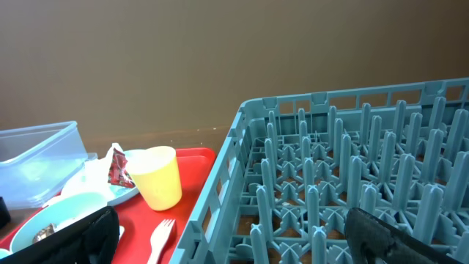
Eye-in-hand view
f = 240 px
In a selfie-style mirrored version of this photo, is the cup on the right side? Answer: yes
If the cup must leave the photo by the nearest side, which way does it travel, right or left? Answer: left
